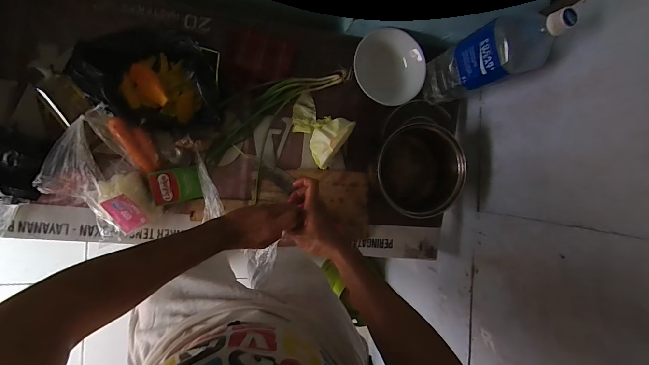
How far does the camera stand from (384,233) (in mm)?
698

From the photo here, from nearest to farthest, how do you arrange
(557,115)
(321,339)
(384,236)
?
(321,339) → (557,115) → (384,236)

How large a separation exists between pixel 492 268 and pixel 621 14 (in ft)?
1.57

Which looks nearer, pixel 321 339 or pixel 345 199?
pixel 321 339

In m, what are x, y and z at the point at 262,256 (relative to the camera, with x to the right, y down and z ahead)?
(-0.120, 0.143, 0.590)

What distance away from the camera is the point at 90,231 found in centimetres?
58.9

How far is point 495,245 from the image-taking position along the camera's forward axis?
64.5cm

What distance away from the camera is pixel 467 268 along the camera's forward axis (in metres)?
0.72

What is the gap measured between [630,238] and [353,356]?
41.8cm

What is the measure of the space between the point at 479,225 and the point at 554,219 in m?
0.19

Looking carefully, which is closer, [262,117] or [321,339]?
[321,339]

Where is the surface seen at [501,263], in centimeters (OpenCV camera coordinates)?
(36.5, 16.8, 62.9)

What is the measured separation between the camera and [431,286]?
2.828ft

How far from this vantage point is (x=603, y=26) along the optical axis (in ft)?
1.46

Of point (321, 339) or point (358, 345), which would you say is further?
point (358, 345)

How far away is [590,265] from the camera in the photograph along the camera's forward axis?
1.492 ft

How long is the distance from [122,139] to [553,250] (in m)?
0.77

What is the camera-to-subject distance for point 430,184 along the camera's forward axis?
2.214 ft

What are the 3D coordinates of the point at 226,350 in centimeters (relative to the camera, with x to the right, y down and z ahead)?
(-9.9, 17.0, 30.9)

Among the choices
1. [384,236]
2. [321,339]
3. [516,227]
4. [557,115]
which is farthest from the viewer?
[384,236]

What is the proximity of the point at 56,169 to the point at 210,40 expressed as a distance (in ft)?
1.15

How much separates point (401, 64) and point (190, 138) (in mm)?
455

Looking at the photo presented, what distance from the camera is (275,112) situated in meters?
0.63
